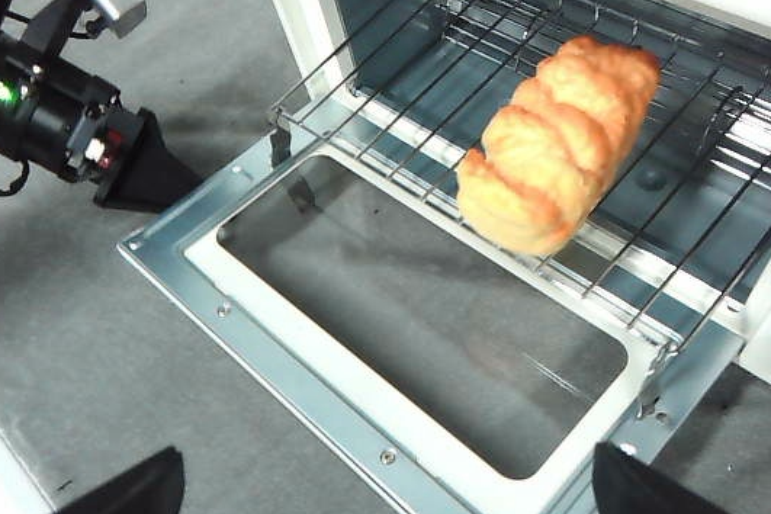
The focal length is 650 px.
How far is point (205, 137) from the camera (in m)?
0.493
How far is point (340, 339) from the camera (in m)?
0.386
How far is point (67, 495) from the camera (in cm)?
37.0
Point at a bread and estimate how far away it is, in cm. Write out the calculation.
Pixel: (555, 147)
Edge pixels: (489, 237), (626, 47)
Apparent span = sqrt((626 - 489)^2 + (237 - 47)^2) = 234 px
Physical span: about 10.3 cm
Distance = focal length * physical span / apparent span = 650 * 10.3 / 234 = 28.6 cm
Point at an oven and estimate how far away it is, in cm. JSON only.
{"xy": [461, 368], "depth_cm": 36.3}
